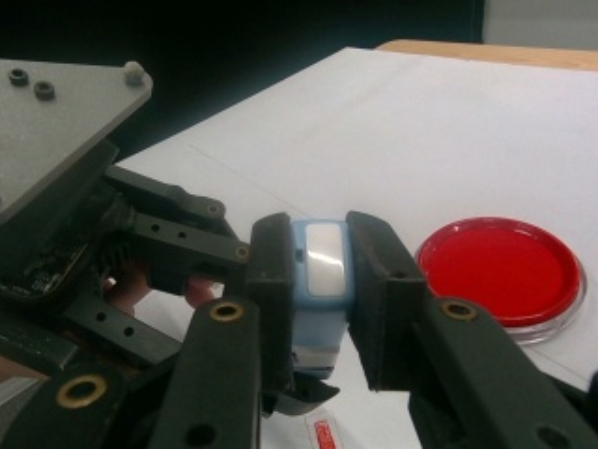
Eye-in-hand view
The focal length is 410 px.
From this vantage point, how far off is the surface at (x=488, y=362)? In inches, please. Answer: Approximately 2.3 in.
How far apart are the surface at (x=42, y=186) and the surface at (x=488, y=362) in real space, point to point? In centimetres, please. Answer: ~9.0 cm
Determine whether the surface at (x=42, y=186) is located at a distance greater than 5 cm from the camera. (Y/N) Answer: Y
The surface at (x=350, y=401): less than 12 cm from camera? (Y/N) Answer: N
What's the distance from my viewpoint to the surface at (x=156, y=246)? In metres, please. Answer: 0.144 m or so.
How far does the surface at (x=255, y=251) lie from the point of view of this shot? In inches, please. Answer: Somewhere near 3.4 in.
